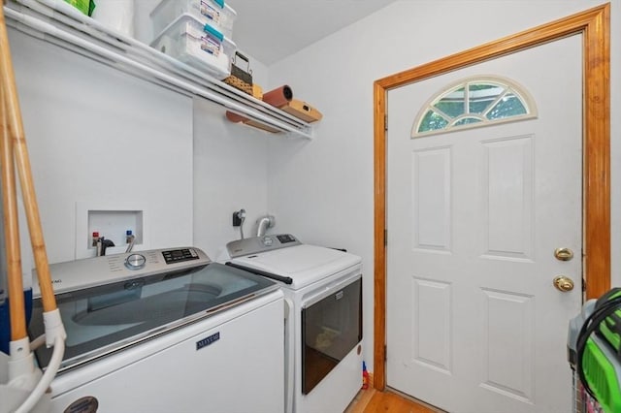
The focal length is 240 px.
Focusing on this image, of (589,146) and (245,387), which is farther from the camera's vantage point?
(589,146)

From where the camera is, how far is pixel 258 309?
1002 millimetres

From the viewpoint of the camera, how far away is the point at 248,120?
194cm

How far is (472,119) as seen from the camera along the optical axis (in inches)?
57.9

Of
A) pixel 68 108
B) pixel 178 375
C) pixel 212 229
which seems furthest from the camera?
pixel 212 229

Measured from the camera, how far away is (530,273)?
1308 millimetres

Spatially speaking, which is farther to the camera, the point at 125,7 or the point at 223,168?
the point at 223,168

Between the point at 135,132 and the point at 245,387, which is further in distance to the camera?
the point at 135,132

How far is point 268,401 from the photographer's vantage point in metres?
1.05

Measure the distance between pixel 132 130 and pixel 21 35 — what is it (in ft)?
1.63

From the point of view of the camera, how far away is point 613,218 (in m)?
1.12

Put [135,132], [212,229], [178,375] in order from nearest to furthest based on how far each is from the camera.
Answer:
[178,375]
[135,132]
[212,229]

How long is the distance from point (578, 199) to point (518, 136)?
0.42 metres

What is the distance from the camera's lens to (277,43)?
6.88 feet

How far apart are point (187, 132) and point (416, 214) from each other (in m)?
1.62

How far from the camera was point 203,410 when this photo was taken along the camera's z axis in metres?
0.80

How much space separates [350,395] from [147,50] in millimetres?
2270

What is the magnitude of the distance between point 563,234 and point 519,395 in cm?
91

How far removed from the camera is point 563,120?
4.03 feet

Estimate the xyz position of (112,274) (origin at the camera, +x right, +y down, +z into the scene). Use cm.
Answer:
(-85, 29, 104)

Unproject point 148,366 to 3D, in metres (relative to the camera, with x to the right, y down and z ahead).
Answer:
(-0.45, 0.45, 0.68)

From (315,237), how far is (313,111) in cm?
103

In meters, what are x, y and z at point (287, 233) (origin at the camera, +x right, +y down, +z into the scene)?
(-0.21, 0.25, 2.28)
